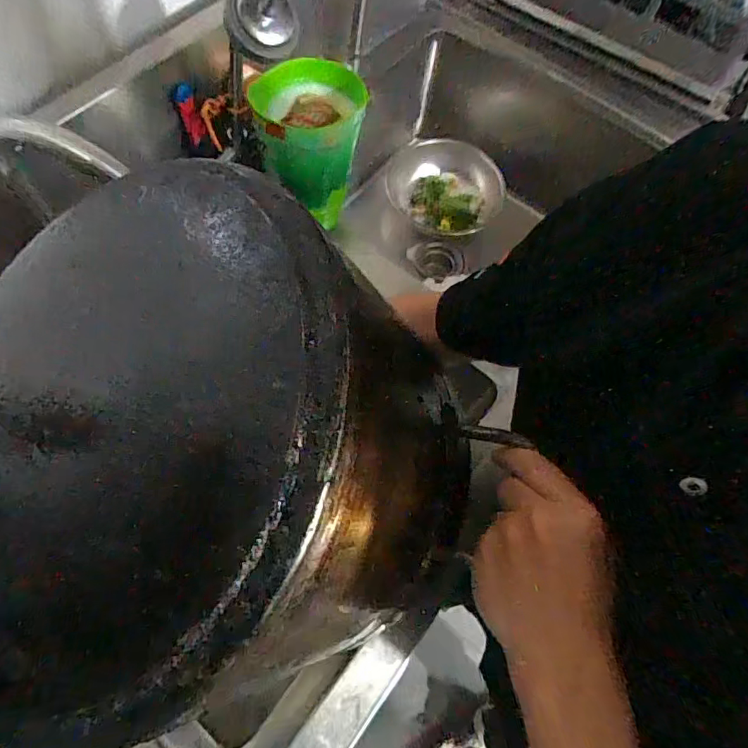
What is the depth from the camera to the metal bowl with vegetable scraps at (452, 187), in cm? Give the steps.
Edges: (385, 187), (505, 187)
Physical span across the view ~ 27.1 cm
Span in the image = 505 - 385 = 120 px
Focal length ~ 480 px
Depth = focal length * physical span / span in the image = 480 * 27.1 / 120 = 108.4 cm
